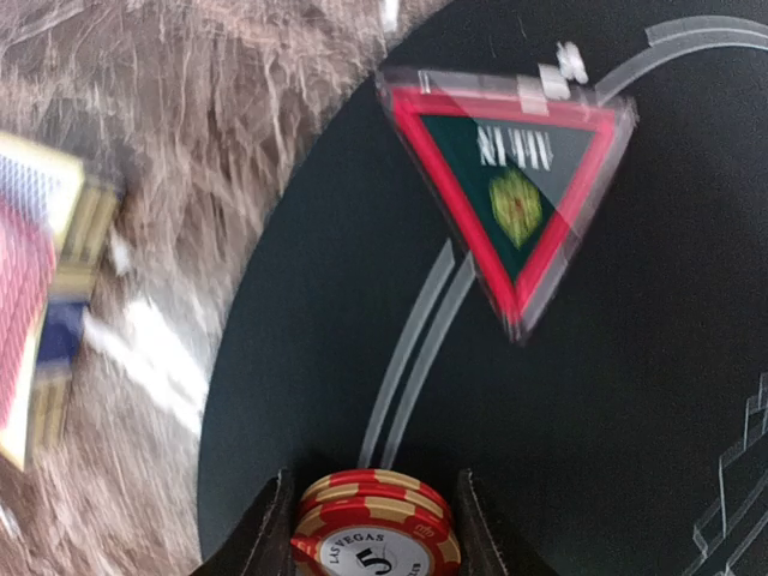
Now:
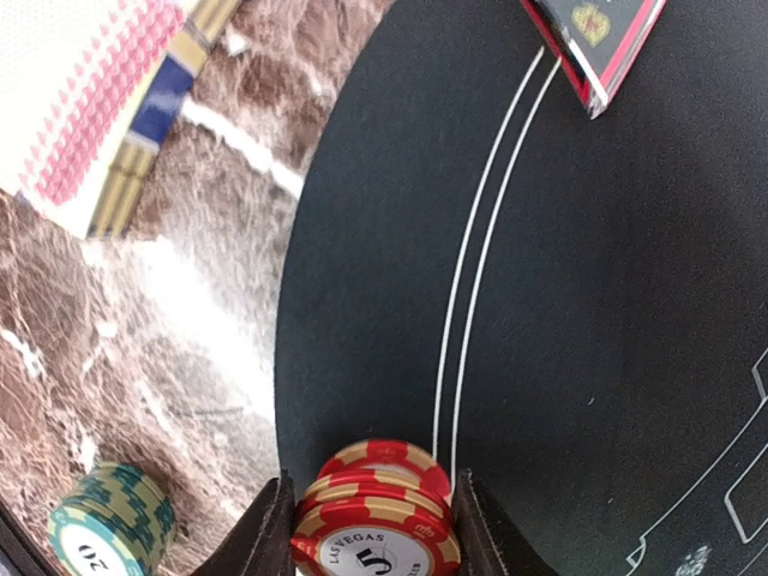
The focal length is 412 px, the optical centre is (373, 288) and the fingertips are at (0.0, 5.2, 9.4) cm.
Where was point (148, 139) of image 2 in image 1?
[59, 362]
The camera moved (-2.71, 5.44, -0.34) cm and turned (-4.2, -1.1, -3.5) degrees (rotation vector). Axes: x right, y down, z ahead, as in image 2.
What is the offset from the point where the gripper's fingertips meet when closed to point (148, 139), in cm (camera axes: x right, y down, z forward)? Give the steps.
Match in image 1: (59, 362)
Lens distortion: too large to triangulate
Depth ≈ 10.2 cm
Right of the camera ≈ -6.5 cm
Down from the camera ≈ -4.3 cm
From the fingertips = (right, down, depth) − fingertips = (-6.5, -4.3, 10.2) − (0.0, 5.2, 9.4) = (-6.5, -9.5, 0.8) cm
If I closed now, would that point be between the fingertips? no
